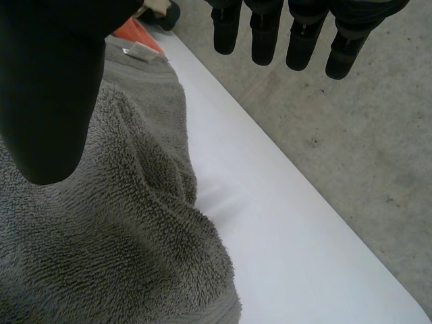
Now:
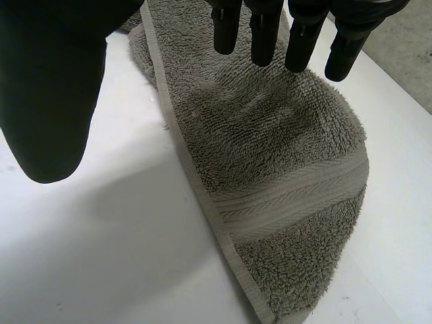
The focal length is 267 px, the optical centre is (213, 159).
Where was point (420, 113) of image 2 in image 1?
[311, 193]
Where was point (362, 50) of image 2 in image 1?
[263, 130]
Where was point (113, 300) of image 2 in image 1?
out of view
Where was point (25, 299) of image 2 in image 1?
out of view
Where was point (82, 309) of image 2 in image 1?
out of view
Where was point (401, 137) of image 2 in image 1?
[291, 225]
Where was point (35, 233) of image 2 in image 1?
out of view
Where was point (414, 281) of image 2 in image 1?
out of view
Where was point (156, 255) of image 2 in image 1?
out of view
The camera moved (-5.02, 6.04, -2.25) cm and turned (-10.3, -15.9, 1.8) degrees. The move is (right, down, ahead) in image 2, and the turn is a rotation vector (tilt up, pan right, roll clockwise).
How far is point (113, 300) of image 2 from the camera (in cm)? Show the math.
Match in image 1: out of view, so can't triangulate
Depth by eye ~ 12.9 cm
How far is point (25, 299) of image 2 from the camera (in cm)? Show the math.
Match in image 1: out of view, so can't triangulate
Depth by eye ~ 11.6 cm
